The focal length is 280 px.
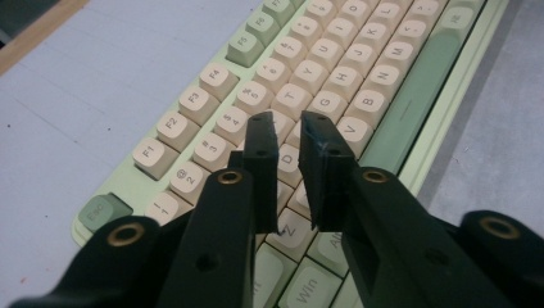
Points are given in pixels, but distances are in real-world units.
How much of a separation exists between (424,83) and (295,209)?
9.1cm

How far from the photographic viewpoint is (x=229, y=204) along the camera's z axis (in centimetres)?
6.7

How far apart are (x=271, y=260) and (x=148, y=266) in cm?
6.9

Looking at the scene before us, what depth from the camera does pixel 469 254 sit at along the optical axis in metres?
0.062

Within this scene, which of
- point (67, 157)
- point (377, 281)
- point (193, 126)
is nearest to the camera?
point (377, 281)

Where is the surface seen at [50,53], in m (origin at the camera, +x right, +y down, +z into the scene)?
(-0.225, -0.103, 0.280)

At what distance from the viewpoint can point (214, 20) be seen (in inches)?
9.83

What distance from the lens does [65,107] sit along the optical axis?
23.6cm

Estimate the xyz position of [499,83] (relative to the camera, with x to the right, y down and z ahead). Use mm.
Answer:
(134, -42, 163)

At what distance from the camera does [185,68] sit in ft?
0.746

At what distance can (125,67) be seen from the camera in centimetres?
24.4

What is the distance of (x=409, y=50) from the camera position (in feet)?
0.493

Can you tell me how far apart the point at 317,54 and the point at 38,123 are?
0.779 ft

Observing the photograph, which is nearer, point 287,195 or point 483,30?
point 287,195

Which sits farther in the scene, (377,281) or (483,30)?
(483,30)

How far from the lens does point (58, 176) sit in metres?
0.201
